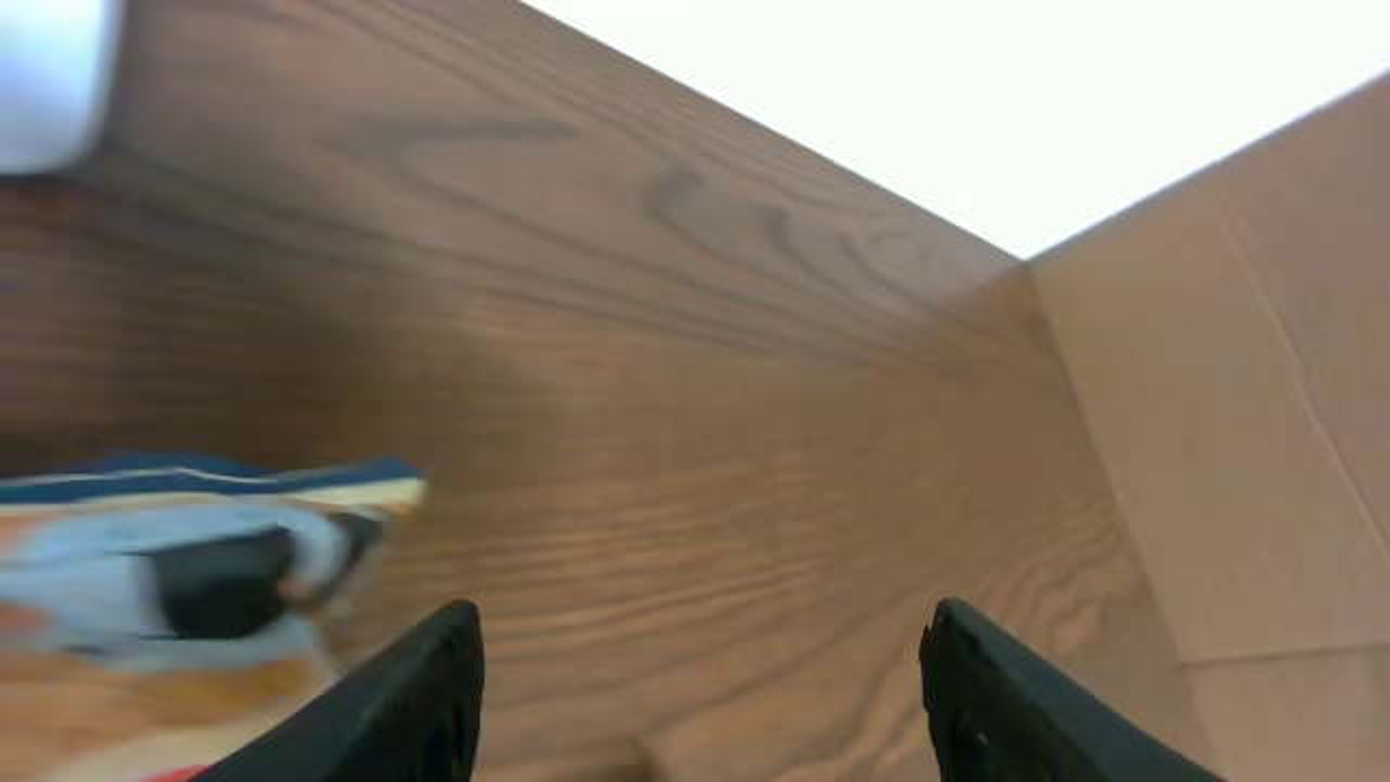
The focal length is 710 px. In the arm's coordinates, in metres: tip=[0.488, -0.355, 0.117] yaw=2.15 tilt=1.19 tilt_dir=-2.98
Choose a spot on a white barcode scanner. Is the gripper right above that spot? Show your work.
White barcode scanner: at (44, 79)
Spot straight below the gripper: (338, 720)
Gap right in the picture ≈ -0.104 m
Gap up in the picture ≈ 0.108 m
Picture right, in the arm's axes = (cos(yaw), sin(yaw)) = (cos(2.15), sin(2.15)) = (-0.547, 0.837)
Picture up, in the arm's axes = (-sin(yaw), cos(yaw)) = (-0.837, -0.547)
Move = gap right * picture right + gap up * picture up = -0.104 * (-0.547, 0.837) + 0.108 * (-0.837, -0.547) = (-0.034, -0.146) m
Goal = tip + move = (0.488, -0.355) + (-0.034, -0.146) = (0.454, -0.501) m
Length of the move = sqrt((-0.034)^2 + (-0.146)^2) = 0.150 m
Lined up (within 0.02 m)? 0.150 >= 0.02, so no
